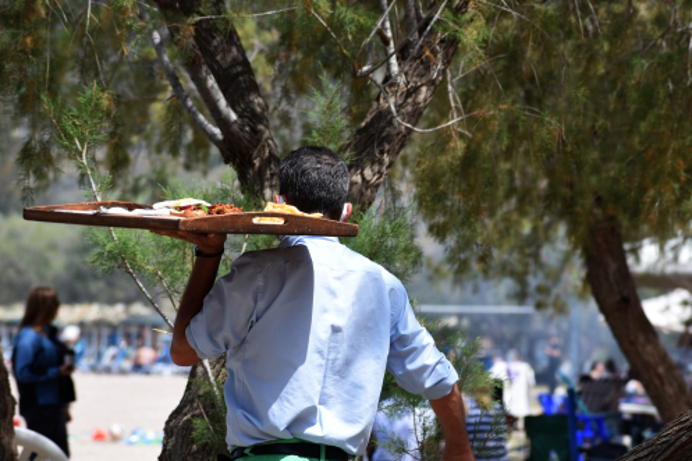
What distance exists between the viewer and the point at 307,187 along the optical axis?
13.0 feet

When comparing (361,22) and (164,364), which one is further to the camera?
(164,364)

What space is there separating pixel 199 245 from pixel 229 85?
315cm

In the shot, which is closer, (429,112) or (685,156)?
(685,156)

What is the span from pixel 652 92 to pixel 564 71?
2.94ft

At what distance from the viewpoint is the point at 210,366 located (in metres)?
6.17

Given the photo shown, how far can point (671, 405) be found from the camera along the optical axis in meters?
11.9

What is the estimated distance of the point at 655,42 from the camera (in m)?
9.24

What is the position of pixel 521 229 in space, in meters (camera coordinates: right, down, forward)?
(1.82, -0.01, 16.70)

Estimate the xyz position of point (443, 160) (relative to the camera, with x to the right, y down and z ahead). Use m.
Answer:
(0.48, -0.34, 7.97)

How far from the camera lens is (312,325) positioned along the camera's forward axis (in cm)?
379

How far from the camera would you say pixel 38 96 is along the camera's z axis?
741cm

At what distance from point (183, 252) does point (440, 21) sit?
5.23ft

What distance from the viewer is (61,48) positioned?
367 inches

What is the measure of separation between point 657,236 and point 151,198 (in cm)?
566

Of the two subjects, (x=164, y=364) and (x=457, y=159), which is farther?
(x=164, y=364)

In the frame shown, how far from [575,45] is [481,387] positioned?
400 centimetres

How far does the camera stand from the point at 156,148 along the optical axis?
12507mm

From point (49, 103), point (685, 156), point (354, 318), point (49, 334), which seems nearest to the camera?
point (354, 318)

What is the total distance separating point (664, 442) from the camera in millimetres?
4927

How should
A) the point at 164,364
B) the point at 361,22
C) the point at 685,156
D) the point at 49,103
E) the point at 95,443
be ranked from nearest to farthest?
the point at 49,103 → the point at 361,22 → the point at 685,156 → the point at 95,443 → the point at 164,364

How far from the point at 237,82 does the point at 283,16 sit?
859 millimetres

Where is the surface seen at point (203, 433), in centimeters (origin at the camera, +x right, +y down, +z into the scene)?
(-50, 72, 569)
